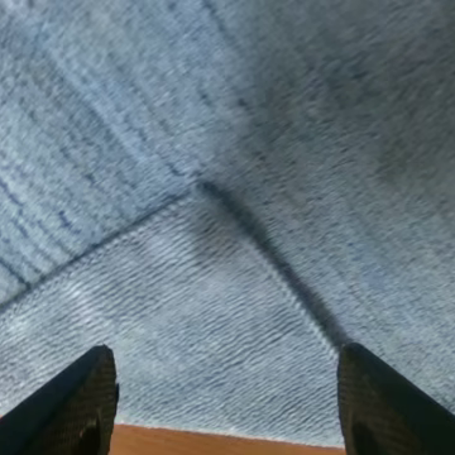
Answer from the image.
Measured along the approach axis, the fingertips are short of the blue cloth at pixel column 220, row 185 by 56 mm.
